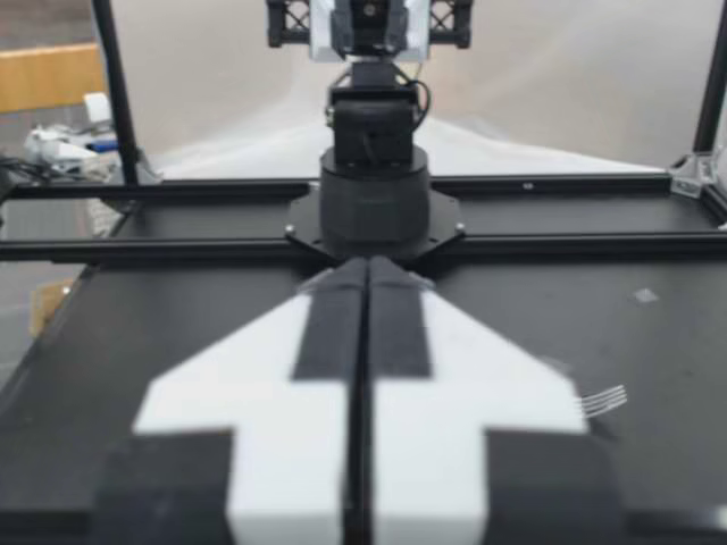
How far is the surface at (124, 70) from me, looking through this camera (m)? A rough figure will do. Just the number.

0.96

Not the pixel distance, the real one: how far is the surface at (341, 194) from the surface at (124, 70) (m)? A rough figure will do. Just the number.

0.39

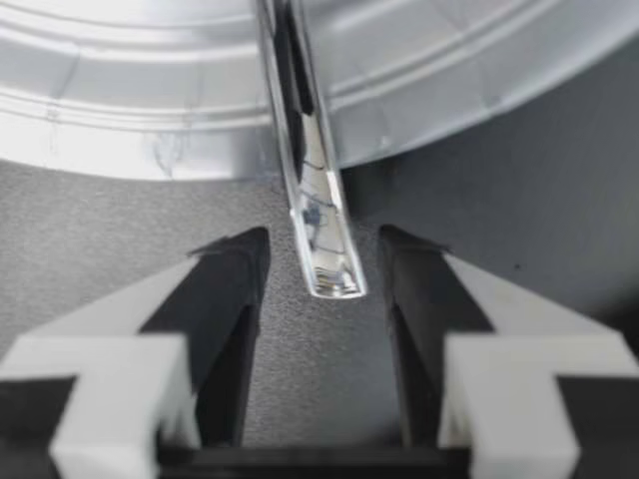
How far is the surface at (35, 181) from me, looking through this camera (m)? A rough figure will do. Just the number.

0.17

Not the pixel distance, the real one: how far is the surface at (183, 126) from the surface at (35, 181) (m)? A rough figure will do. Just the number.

0.05

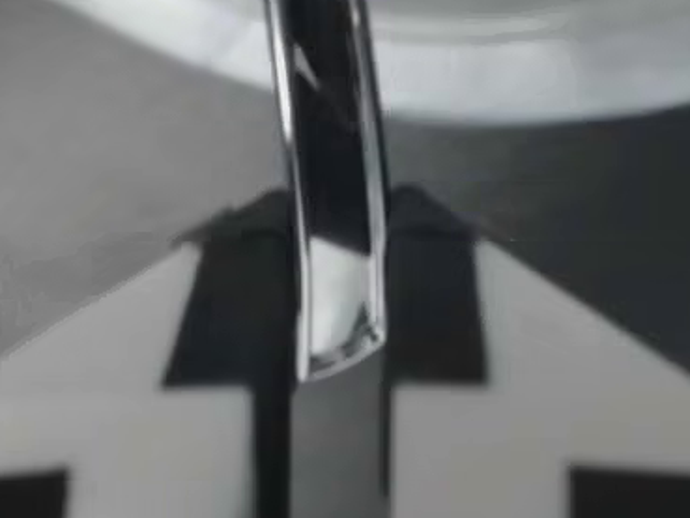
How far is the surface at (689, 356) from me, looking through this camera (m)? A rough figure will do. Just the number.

0.24

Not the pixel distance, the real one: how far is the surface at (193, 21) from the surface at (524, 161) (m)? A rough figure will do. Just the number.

0.07

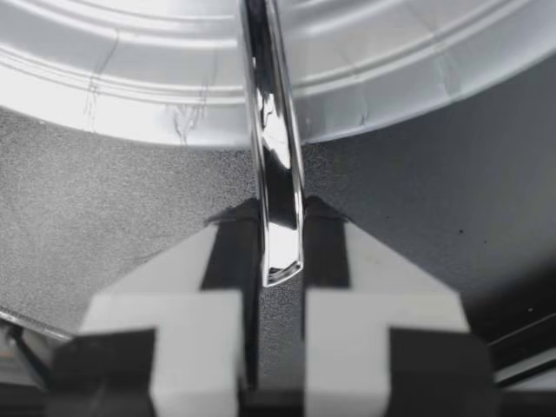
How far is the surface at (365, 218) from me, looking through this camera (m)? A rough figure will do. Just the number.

0.19

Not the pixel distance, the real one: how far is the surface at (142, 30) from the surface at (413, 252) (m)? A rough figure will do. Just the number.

0.12

